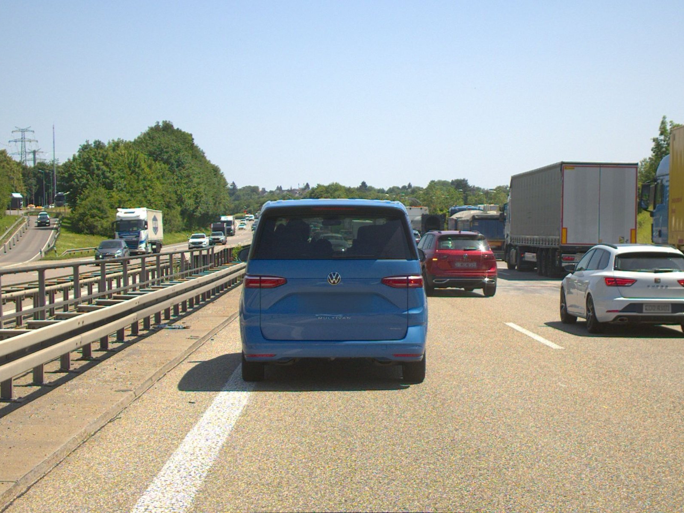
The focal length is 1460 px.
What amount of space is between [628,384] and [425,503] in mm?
7280

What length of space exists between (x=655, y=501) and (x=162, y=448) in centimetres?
369

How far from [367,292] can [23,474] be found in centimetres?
557

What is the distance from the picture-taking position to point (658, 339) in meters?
21.7

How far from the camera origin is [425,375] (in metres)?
14.5

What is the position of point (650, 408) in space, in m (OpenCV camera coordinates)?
(2.77, 1.36, 13.18)

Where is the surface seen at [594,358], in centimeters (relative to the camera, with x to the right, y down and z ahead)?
(316, 127, 1833)

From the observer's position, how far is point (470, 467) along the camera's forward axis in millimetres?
9766

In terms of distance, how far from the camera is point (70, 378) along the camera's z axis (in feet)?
48.5

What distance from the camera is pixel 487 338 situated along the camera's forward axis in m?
21.8

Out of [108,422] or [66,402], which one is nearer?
[108,422]

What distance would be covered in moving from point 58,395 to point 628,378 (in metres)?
6.21

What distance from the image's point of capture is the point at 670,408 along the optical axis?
13.2 metres

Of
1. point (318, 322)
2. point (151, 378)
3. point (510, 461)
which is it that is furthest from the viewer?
point (151, 378)

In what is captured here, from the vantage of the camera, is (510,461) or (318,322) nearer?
(510,461)

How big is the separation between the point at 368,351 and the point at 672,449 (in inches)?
154

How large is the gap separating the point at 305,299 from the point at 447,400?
5.49ft

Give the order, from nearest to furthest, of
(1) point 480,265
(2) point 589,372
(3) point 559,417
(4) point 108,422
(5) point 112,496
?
(5) point 112,496
(4) point 108,422
(3) point 559,417
(2) point 589,372
(1) point 480,265

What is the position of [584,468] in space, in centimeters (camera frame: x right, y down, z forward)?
(162, 141, 982)

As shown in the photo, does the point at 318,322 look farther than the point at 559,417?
Yes

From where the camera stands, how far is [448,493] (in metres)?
8.96

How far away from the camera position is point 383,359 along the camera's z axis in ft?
45.6

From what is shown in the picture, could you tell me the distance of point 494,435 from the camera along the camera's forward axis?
11.2 meters
